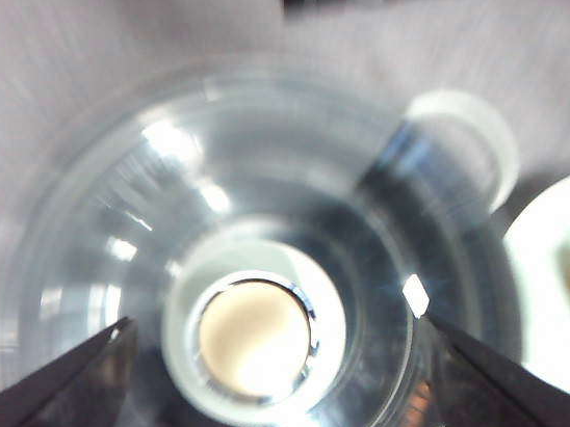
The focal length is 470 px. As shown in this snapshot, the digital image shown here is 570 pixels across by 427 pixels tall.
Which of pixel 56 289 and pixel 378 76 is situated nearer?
pixel 56 289

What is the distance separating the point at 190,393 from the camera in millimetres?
184

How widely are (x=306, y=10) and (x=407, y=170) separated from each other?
0.700ft

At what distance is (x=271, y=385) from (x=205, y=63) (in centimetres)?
29.2

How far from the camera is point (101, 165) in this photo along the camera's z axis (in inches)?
8.81

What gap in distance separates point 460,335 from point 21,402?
0.304 ft

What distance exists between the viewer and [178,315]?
0.184 metres

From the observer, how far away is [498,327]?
0.223m

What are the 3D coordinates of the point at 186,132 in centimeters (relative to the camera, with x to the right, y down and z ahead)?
(-5.0, -4.1, 23.9)

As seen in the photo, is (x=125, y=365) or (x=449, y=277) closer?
(x=125, y=365)

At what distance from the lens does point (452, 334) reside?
0.369 ft

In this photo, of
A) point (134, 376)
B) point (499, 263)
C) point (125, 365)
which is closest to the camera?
point (125, 365)

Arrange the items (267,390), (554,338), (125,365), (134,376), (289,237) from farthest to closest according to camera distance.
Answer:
(554,338) → (289,237) → (134,376) → (267,390) → (125,365)

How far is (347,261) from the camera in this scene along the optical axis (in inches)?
12.68

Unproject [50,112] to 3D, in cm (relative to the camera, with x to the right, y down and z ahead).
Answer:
(-18.4, -7.9, 37.4)

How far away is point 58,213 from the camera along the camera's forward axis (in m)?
0.222

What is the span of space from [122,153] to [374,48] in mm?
247

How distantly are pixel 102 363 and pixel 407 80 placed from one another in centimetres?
34.6

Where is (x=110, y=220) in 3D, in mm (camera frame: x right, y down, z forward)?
(-92, 4, 251)

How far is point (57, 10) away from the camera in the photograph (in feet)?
1.259

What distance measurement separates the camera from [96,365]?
0.100 m

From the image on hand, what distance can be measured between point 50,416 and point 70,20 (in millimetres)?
379
